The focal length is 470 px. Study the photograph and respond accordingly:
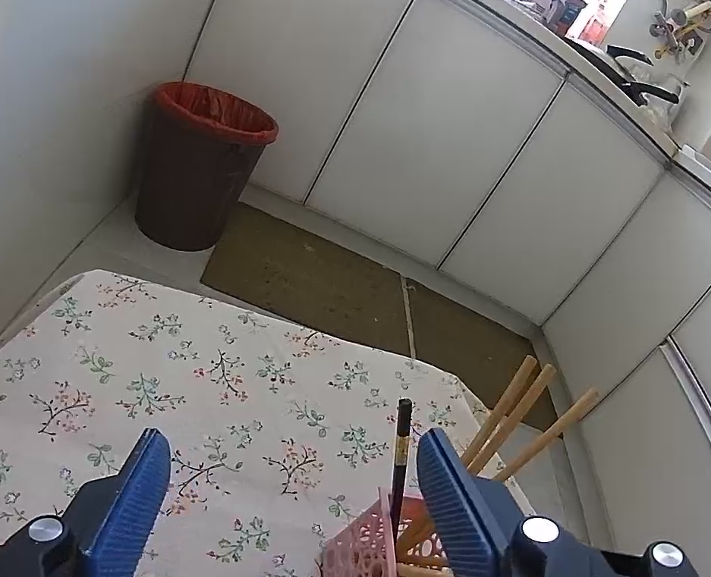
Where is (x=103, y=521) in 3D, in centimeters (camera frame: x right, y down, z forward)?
(-4.4, 4.1, 6.7)

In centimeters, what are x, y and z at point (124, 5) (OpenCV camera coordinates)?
(-31.6, -42.0, 52.6)

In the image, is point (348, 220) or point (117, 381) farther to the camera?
point (348, 220)

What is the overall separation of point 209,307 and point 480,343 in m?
0.970

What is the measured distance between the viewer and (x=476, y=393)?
1.100m

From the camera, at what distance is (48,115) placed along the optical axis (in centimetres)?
48.5

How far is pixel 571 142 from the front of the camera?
3.484ft

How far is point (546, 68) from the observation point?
3.149 feet

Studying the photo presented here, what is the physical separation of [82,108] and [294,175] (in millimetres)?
627

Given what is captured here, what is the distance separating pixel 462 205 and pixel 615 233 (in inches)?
18.79

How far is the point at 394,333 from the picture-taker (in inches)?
43.77

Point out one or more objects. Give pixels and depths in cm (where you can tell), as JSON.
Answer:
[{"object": "holder", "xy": [373, 574], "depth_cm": 26.1}, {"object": "black chopstick", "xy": [401, 464]}, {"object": "red liner", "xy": [231, 116]}]

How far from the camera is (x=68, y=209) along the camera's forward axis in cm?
68.6

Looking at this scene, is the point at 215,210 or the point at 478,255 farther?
the point at 478,255

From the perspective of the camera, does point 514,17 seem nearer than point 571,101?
Yes

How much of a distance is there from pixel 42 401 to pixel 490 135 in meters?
1.065

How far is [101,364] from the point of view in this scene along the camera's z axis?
36.2 centimetres

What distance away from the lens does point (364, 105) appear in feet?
3.414
